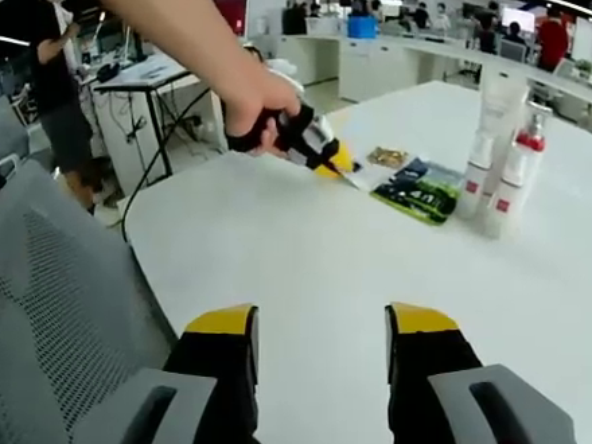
does the point at <513, 18> sit closer to the lens than the point at <289, 413> does
A. No B. Yes
Answer: A.
How far is the point at <237, 312> from me, looking through this camera?
A. 197 millimeters B. 101 millimeters C. 384 millimeters
Answer: B.
am i right that the point at <320, 281> is further from camera than the point at <166, 193>
A. Yes B. No
Answer: B.
So how far away from us is the point at <288, 45> in this picture?
A. 1683 millimeters B. 3129 millimeters C. 905 millimeters
Answer: B.
